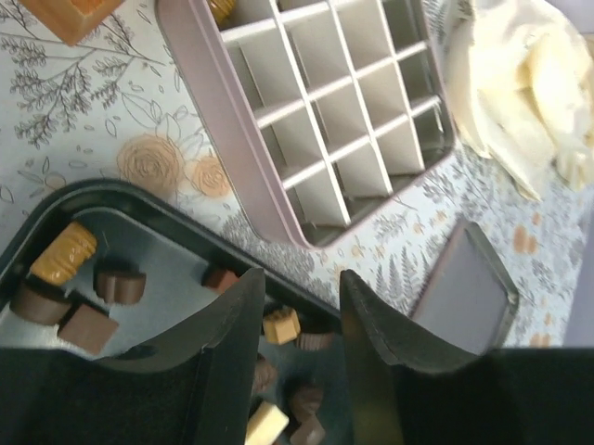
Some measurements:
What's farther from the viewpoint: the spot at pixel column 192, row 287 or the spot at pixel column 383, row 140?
the spot at pixel column 383, row 140
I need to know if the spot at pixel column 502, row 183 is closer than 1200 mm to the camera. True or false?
true
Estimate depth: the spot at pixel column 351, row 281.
126 mm
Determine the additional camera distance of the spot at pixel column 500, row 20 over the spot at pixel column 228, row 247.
141 mm
